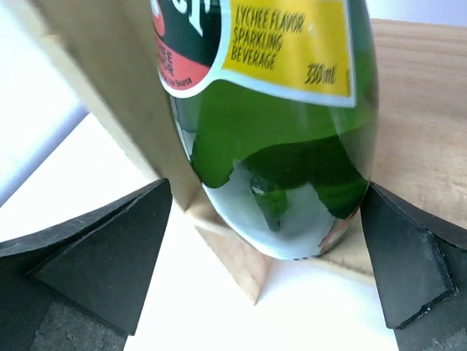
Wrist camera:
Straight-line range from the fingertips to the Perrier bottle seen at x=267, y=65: 84 mm.
